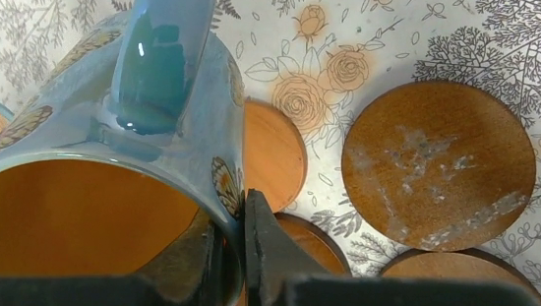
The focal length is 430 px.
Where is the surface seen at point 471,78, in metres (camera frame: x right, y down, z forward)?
(0.116, -0.044, 0.256)

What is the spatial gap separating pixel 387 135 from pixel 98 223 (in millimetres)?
183

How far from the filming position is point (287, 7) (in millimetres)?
282

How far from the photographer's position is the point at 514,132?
0.245 metres

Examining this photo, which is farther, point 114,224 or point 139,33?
point 114,224

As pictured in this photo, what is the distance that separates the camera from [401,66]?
0.267 metres

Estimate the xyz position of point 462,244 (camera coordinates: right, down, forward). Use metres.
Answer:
(0.119, 0.057, 0.275)

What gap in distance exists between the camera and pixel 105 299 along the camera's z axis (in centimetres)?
3.2

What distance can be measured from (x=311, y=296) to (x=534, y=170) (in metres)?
0.259

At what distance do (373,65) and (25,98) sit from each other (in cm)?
33.4

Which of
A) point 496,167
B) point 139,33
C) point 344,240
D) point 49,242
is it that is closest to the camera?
point 139,33

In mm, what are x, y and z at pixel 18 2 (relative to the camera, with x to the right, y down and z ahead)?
(-231, -138, 369)

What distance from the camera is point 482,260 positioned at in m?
0.274

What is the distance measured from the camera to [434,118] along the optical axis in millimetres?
258

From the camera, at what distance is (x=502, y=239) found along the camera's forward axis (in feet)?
0.906

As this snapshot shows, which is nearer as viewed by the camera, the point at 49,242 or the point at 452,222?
the point at 49,242

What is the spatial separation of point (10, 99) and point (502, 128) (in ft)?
1.404

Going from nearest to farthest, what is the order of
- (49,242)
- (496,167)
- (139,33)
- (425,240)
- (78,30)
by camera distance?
(139,33), (49,242), (496,167), (425,240), (78,30)

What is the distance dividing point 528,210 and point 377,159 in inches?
3.62

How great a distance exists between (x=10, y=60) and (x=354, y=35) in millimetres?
331

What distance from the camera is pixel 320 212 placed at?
31.8cm

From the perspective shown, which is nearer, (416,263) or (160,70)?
(160,70)

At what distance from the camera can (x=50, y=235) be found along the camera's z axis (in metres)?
0.145
